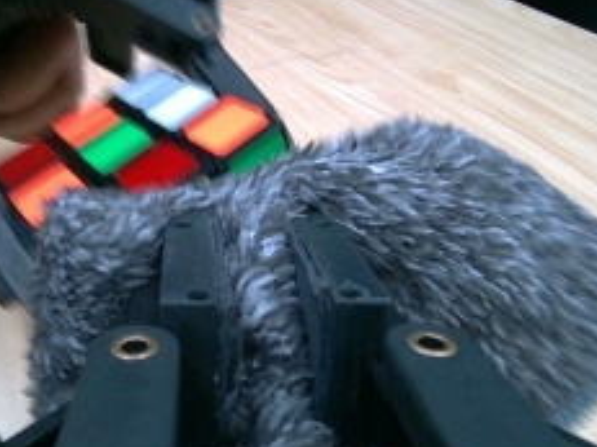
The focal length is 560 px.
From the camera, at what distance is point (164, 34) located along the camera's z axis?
0.14m

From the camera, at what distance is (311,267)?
85 mm

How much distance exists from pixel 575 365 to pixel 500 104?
0.36m

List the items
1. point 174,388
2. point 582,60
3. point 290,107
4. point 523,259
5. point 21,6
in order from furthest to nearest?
point 582,60
point 290,107
point 21,6
point 523,259
point 174,388

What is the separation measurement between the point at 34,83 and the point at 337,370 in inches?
5.77

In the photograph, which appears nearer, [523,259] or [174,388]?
[174,388]

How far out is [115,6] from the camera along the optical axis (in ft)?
0.48

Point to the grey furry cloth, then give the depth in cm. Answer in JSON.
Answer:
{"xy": [432, 244], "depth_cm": 9.9}

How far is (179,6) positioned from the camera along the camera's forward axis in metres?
0.14

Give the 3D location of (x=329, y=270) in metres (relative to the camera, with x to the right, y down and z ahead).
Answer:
(0.004, 0.007, 0.083)

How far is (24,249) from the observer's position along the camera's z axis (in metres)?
0.11

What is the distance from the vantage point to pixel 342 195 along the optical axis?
0.10 meters

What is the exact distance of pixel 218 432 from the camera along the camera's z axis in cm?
7.9

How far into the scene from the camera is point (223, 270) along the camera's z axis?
0.286 ft

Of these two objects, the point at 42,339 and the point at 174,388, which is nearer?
the point at 174,388

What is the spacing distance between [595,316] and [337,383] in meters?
0.05

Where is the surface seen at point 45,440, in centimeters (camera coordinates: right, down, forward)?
(-3.0, 2.6, 6.3)

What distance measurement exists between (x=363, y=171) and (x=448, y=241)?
0.02 m
